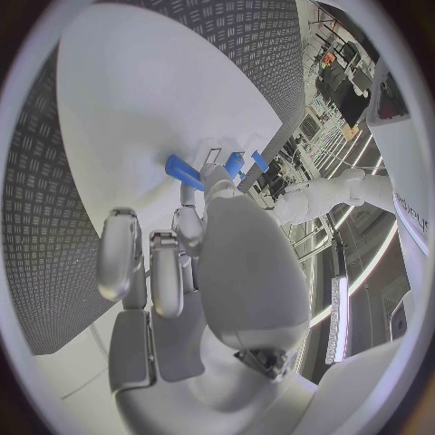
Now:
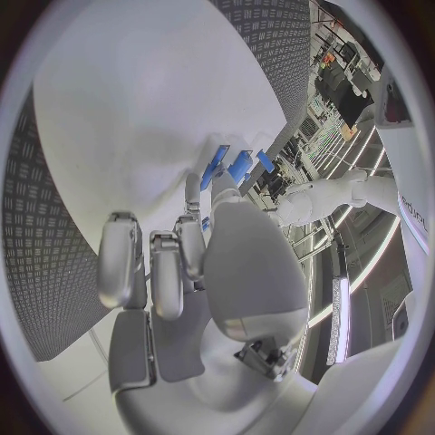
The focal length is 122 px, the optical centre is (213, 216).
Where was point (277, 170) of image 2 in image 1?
[278, 170]
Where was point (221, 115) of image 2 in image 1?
[212, 122]
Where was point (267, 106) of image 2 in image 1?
[258, 110]
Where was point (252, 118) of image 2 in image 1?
[243, 122]
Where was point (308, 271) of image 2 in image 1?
[309, 271]
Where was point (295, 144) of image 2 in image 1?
[295, 144]
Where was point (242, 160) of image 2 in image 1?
[233, 161]
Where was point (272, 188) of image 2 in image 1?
[273, 187]
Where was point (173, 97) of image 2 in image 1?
[168, 112]
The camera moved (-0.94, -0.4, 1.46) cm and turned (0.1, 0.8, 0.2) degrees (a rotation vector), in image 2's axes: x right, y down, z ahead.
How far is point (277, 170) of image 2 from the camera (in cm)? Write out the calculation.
In image 1: (278, 170)
Lens distortion: too large to triangulate
Estimated depth ≈ 159.5 cm
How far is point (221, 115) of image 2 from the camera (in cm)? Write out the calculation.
In image 1: (212, 122)
Lens distortion: too large to triangulate
Estimated depth ≈ 8.5 cm
